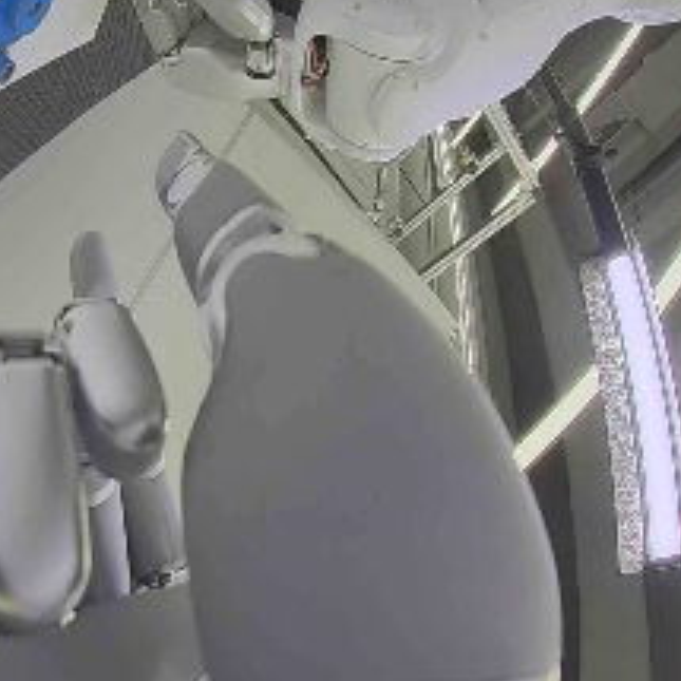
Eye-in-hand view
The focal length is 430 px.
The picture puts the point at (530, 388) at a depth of 2.65 metres.
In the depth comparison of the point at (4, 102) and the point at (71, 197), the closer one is the point at (4, 102).
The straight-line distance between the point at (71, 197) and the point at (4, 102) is 0.84 metres.
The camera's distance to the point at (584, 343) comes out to 2.45 metres.
